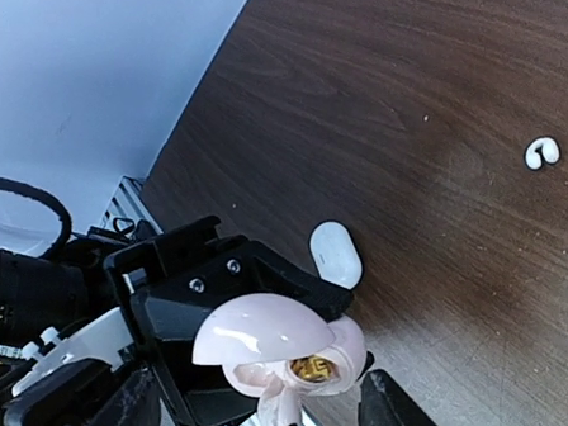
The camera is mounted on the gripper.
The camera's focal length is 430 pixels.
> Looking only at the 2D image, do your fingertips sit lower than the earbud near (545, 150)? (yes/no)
Yes
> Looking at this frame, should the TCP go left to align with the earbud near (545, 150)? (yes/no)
No
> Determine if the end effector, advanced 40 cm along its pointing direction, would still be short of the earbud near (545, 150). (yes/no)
No
